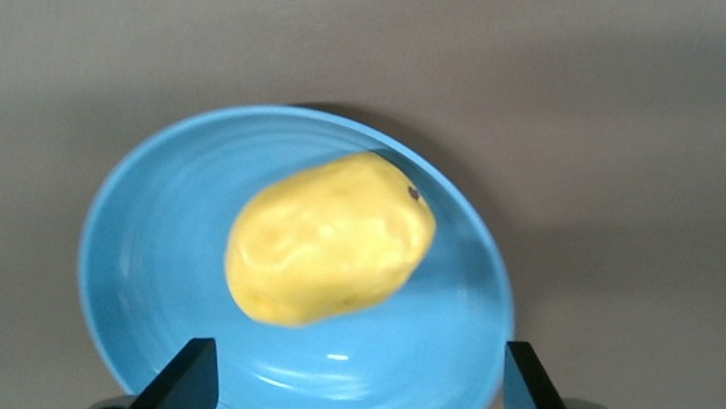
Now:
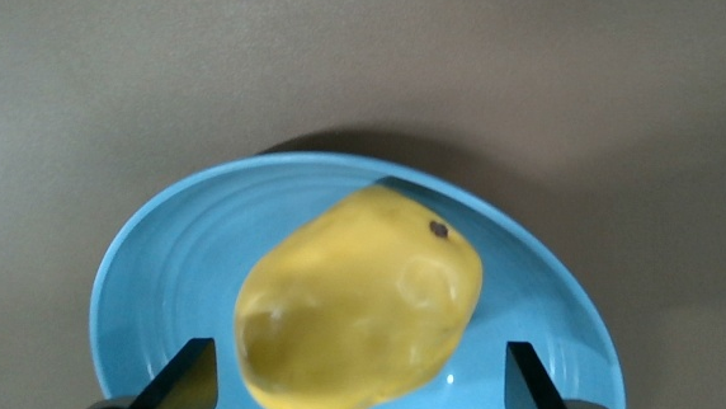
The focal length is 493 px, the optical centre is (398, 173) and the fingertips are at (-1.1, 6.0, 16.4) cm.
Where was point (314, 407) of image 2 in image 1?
[287, 306]
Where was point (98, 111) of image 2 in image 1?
[144, 36]
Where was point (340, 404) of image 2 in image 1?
[310, 306]
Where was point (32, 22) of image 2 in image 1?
out of view
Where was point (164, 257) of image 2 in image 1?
[167, 175]
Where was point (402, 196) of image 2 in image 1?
[391, 163]
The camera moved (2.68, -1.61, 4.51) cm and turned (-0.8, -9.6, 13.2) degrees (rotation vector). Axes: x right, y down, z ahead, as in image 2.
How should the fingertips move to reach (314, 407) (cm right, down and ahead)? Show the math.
Match in image 1: (287, 306)
Lens distortion: small
Without the rotation = (287, 306) rotated by (0.8, 9.6, -13.2) degrees = (402, 308)
Shift in y = 308 - 407 = -99 px
Pixels from centre = 308 - 173 = 135 px
Depth = (focal length * move down - pixels from centre * move ahead) / shift = (493 * (-1.61) - 135 * 4.51) / (-99) = (-793.73 - 608.85) / (-99) = -1402.58 / (-99) = 14.2 cm
Right of the camera = (x - centre x) * depth / focal length = (314 - 398) * 14.2 / 493 = -2.4 cm
Down from the camera = (y - centre y) * depth / focal length = (407 - 173) * 14.2 / 493 = 6.7 cm
From the fingertips = (right, down, depth) - fingertips = (-2.4, 6.7, 14.2) - (-1.1, 6.0, 16.4) = (-1.3, 0.7, -2.2) cm
Between the fingers? yes
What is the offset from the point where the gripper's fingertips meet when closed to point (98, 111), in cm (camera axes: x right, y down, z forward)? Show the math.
Match in image 1: (144, 36)
Lens distortion: small
Without the rotation = (144, 36) rotated by (0.8, 9.6, -13.2) degrees = (217, 87)
Shift in x = 217 - 98 = 119 px
Pixels from centre = 217 - 398 = -181 px
Depth = (focal length * move right - pixels from centre * move ahead) / shift = (493 * 2.68 - (-181) * 4.51) / 119 = (1321.24 - (-816.31)) / 119 = 2137.55 / 119 = 18.0 cm
Right of the camera ~ -11.1 cm
Down from the camera ~ -2.3 cm
From the fingertips = (right, down, depth) - fingertips = (-11.1, -2.3, 18.0) - (-1.1, 6.0, 16.4) = (-10.0, -8.3, 1.6) cm
Between the fingers? no
